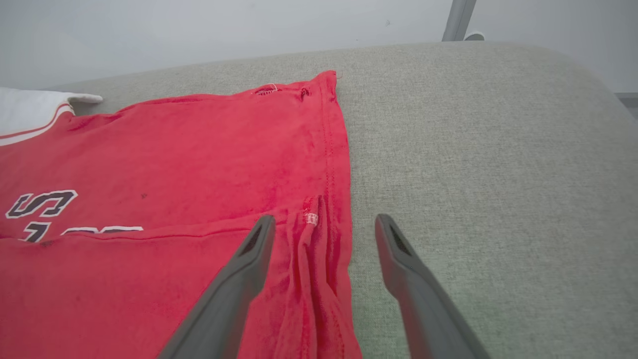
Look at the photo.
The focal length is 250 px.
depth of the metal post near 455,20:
42.9 cm
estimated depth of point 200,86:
28.5 cm
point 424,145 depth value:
20.3 cm
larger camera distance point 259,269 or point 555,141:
point 555,141
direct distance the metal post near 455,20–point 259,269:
53.6 cm
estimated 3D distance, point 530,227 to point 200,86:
33.7 cm
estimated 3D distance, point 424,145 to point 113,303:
24.9 cm
